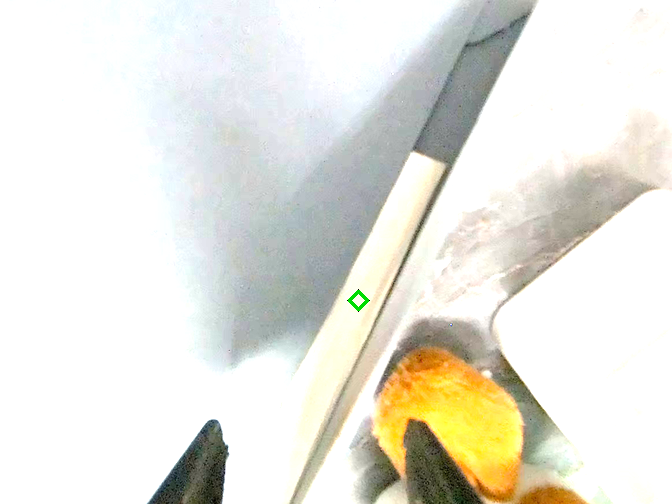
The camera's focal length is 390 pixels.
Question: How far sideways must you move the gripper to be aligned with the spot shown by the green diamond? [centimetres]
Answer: right: 0.9 cm

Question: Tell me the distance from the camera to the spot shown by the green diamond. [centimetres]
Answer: approximately 10.6 cm

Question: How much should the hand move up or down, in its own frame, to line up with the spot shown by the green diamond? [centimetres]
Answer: up: 2.2 cm

